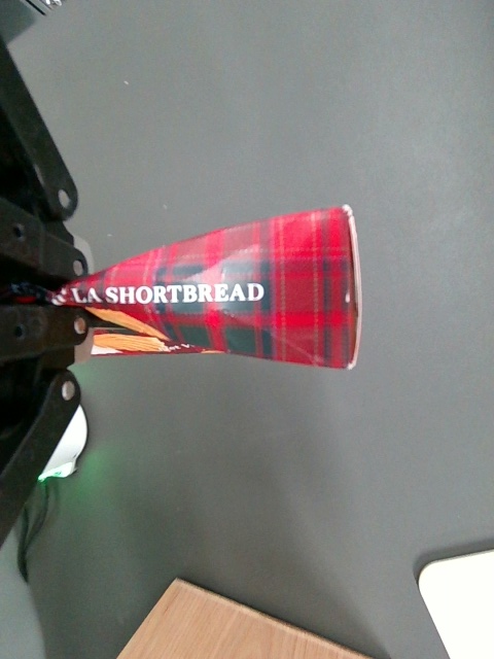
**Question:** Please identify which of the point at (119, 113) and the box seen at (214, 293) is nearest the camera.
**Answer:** box seen at (214, 293)

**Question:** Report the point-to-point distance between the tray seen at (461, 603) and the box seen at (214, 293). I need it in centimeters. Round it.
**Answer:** 61

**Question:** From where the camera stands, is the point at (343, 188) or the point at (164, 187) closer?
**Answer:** point at (343, 188)

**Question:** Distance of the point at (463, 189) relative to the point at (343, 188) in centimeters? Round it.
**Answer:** 14

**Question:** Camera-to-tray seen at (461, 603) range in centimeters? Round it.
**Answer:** 51

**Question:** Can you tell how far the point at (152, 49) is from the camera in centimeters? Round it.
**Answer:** 61

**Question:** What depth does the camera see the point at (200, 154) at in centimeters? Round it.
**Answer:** 60

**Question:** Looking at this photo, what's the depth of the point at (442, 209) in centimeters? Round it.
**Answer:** 49

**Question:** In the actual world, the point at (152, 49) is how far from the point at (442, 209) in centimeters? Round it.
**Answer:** 49

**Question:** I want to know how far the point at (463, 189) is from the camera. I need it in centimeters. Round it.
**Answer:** 48

